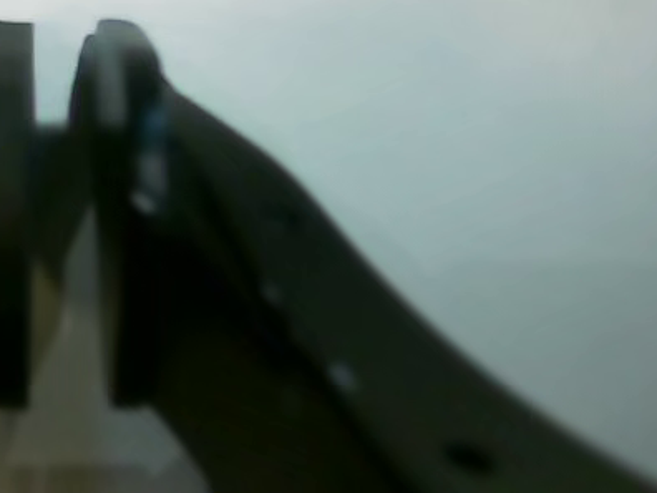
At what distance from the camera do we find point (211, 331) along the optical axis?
0.08 metres

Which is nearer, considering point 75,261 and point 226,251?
point 226,251

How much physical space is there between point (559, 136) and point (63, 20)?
67 mm

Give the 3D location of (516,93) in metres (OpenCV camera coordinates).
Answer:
(0.023, -0.020, 0.125)

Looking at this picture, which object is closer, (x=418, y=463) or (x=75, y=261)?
(x=418, y=463)

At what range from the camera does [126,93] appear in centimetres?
8.9

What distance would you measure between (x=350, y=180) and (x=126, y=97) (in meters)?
0.04

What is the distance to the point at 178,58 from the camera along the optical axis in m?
0.11

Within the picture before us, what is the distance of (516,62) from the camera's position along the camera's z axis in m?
0.12

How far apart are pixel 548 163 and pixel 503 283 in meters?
0.02

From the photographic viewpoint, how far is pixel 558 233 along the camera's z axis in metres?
0.13

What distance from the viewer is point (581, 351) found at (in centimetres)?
13.8

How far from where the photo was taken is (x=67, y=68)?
105 mm

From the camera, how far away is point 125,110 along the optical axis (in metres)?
0.09

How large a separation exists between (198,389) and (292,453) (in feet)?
0.06

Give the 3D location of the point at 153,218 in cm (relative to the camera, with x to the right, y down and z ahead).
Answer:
(-1.6, -0.3, 8.3)

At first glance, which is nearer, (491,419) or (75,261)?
(491,419)

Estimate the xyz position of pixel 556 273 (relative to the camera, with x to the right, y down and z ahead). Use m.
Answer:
(0.029, 0.003, 0.134)

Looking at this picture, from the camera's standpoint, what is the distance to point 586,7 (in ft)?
0.41

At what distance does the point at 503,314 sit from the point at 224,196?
0.200ft
